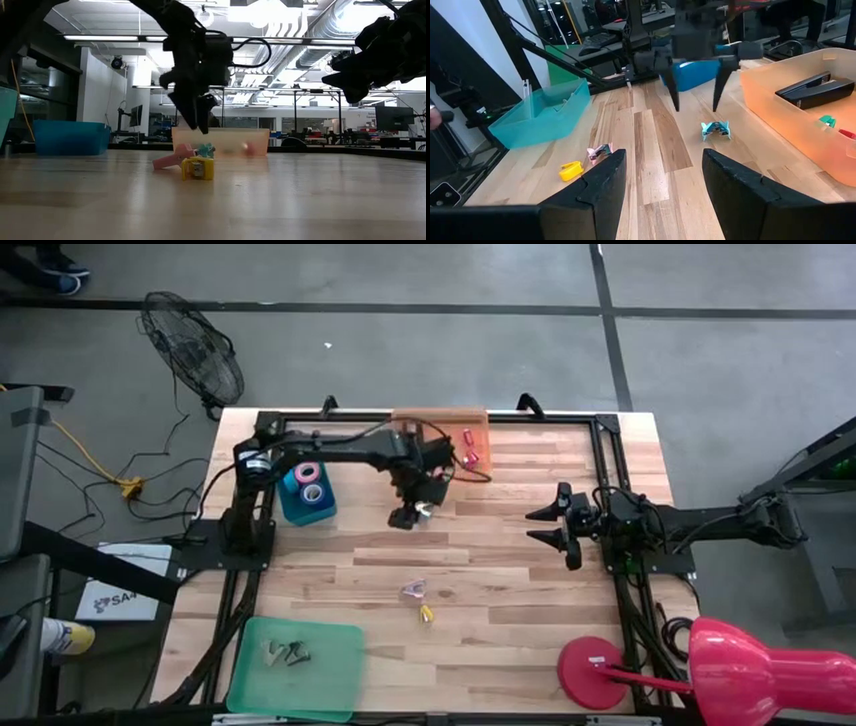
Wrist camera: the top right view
If I'm looking through this camera, how far away is the stapler at pixel column 818, row 89?
A. 622 millimeters
B. 365 millimeters
Answer: B
The orange bin at pixel column 776, row 116: nearer than 400 millimeters to the end effector's fingertips?
A. No
B. Yes
Answer: B
Does the stapler at pixel column 818, row 89 lie left or right of the jaws?
A. left
B. right
Answer: B
